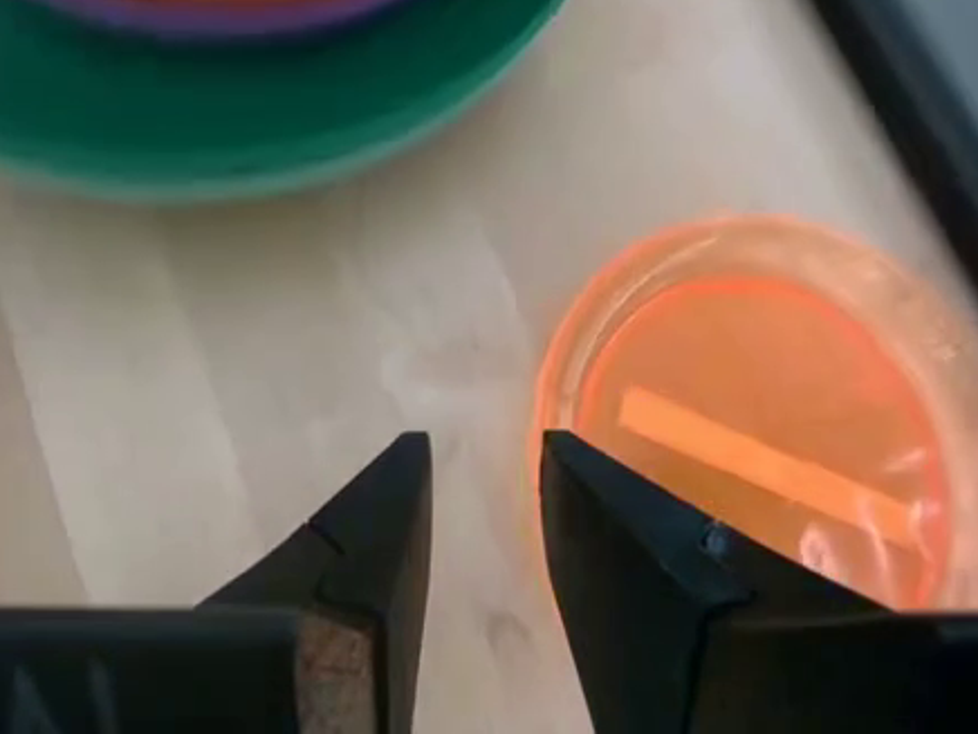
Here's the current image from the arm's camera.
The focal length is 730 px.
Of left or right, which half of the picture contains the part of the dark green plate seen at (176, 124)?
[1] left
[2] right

1

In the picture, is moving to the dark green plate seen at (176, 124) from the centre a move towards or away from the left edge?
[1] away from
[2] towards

2

